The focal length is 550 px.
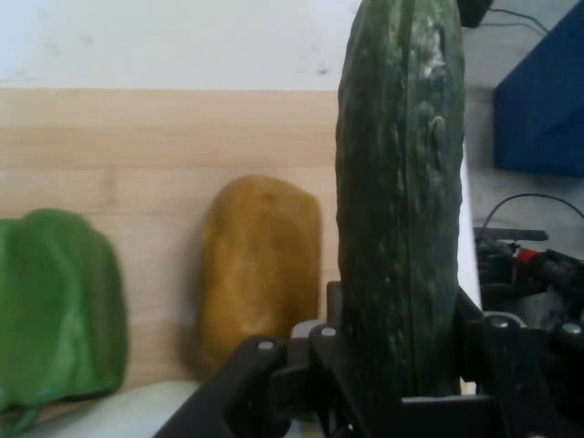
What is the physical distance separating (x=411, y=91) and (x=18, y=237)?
0.512 feet

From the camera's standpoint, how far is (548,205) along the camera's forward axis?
123.8 centimetres

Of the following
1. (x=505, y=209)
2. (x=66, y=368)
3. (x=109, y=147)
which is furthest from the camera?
(x=505, y=209)

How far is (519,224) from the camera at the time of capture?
1.216m

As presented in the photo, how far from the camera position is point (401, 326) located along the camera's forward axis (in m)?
0.140

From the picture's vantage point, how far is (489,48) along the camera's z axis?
1.339 m

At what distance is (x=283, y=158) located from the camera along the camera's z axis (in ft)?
0.977

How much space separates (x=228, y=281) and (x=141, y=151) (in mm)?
96

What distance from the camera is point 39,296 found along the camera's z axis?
0.201 metres

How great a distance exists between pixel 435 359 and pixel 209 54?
240 mm

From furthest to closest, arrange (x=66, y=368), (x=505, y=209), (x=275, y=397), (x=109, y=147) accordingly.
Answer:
(x=505, y=209) > (x=109, y=147) > (x=66, y=368) > (x=275, y=397)

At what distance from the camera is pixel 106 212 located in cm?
27.5

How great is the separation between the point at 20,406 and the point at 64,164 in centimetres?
12.8

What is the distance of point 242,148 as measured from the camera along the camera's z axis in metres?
0.296

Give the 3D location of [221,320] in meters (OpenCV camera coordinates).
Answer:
(-0.029, 0.042, 0.227)

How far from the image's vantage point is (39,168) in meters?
0.278

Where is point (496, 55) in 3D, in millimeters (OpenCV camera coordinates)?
(490, -393, 1338)

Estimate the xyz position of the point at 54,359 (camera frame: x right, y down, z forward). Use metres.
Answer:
(-0.084, 0.050, 0.196)

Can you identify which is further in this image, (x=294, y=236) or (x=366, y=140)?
(x=294, y=236)

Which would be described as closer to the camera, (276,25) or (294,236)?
(294,236)

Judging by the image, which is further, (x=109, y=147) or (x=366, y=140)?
(x=109, y=147)

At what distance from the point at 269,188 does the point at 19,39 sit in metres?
0.179

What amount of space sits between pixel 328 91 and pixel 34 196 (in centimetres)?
16.3
